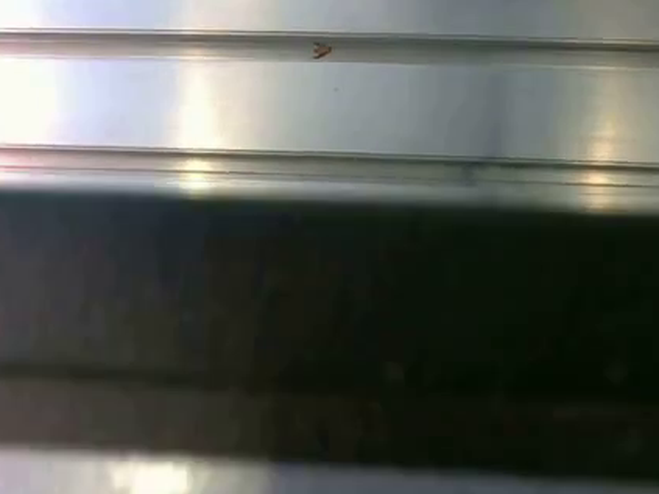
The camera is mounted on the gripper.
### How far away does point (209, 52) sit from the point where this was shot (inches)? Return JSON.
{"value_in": 8.2}

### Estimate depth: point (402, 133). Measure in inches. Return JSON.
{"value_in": 8.0}

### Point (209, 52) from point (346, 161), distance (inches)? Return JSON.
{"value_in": 2.3}

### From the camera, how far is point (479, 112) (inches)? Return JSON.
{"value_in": 8.0}

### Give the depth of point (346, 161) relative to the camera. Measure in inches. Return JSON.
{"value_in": 7.9}

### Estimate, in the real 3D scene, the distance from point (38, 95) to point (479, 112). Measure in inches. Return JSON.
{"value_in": 5.8}

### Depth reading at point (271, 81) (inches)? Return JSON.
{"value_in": 8.2}

